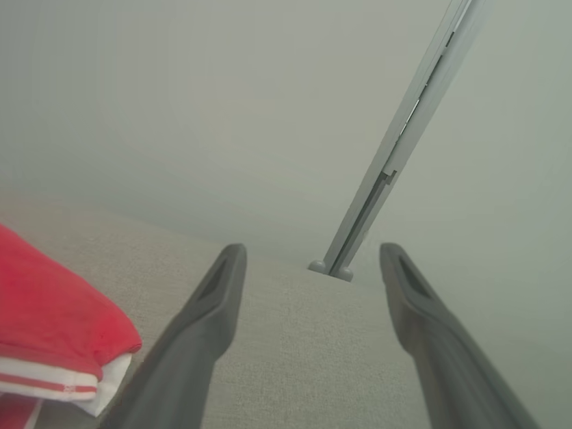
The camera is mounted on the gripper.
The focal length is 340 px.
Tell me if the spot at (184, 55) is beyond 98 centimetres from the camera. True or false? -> False
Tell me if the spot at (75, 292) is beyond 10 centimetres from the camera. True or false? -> True
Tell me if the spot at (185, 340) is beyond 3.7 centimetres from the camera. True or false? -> True
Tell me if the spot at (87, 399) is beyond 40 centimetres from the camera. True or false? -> False
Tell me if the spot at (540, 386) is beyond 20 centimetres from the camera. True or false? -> True
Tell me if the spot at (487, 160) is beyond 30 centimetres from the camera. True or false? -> True
